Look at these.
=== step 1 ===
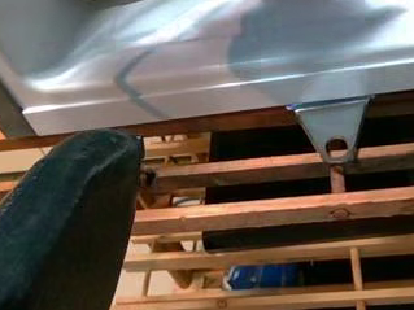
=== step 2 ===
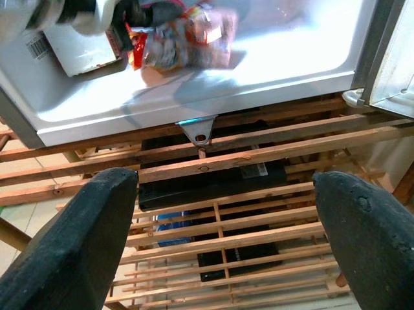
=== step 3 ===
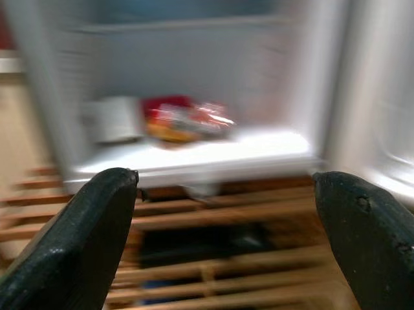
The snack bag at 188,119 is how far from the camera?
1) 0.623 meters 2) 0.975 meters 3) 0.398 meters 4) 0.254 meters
3
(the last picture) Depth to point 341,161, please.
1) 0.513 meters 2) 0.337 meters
2
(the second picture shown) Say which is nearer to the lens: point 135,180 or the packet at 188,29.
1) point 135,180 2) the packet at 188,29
1
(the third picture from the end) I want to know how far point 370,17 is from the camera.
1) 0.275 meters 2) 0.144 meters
1
